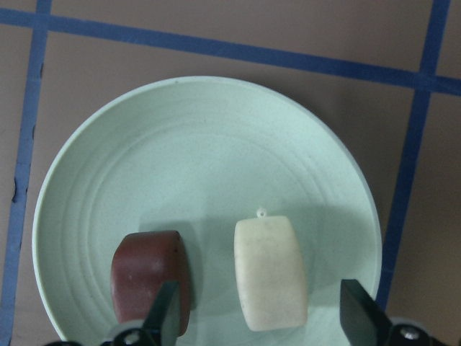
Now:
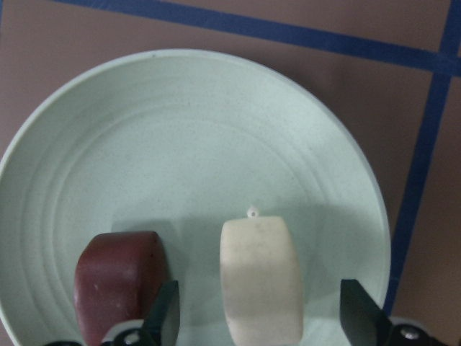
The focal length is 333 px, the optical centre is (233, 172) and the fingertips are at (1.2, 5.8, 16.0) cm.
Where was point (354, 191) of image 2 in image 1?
[349, 193]
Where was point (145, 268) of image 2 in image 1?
[170, 262]
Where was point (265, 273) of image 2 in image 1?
[273, 263]
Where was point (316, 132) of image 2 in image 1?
[314, 143]
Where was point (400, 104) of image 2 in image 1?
[388, 117]
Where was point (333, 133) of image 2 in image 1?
[329, 143]
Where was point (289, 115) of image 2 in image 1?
[291, 129]
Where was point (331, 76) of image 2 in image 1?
[327, 94]
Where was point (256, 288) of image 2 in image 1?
[266, 276]
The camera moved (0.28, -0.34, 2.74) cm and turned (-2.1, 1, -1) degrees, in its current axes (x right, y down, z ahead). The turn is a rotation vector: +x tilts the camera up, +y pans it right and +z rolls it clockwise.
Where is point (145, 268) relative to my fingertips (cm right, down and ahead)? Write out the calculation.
Match in image 1: (170, 262)
Lens distortion: small
Without the rotation = (170, 262) rotated by (2.1, -1, 1) degrees = (163, 248)
Shift in y = 248 − 268 = -20 px
Pixels from centre = 248 − 172 = 76 px
Depth = (focal length × move down − pixels from centre × move ahead) ÷ shift = (333 × (-0.34) − 76 × 2.74) ÷ (-20) = (-113.22 − 208.24) ÷ (-20) = -321.46 ÷ (-20) = 16.1 cm
Right of the camera = (x − centre x) × depth ÷ focal length = (145 − 233) × 16.1 ÷ 333 = -4.3 cm
Down from the camera = (y − centre y) × depth ÷ focal length = (268 − 172) × 16.1 ÷ 333 = 4.6 cm
Offset = (right, down, depth) − fingertips = (-4.3, 4.6, 16.1) − (1.2, 5.8, 16.0) = (-5.5, -1.2, 0.1) cm
Would the fingertips close on that exact spot? no
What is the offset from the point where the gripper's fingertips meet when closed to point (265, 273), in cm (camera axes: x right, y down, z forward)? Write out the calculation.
Match in image 1: (273, 263)
Lens distortion: small
Without the rotation = (273, 263) rotated by (2.1, -1, 1) degrees = (265, 250)
Shift in y = 250 − 273 = -23 px
Pixels from centre = 250 − 172 = 78 px
Depth = (focal length × move down − pixels from centre × move ahead) ÷ shift = (333 × (-0.34) − 78 × 2.74) ÷ (-23) = (-113.22 − 213.72) ÷ (-23) = -326.94 ÷ (-23) = 14.2 cm
Right of the camera = (x − centre x) × depth ÷ focal length = (265 − 233) × 14.2 ÷ 333 = 1.4 cm
Down from the camera = (y − centre y) × depth ÷ focal length = (273 − 172) × 14.2 ÷ 333 = 4.3 cm
Offset = (right, down, depth) − fingertips = (1.4, 4.3, 14.2) − (1.2, 5.8, 16.0) = (0.2, -1.5, -1.8) cm
Would the fingertips close on that exact spot? maybe
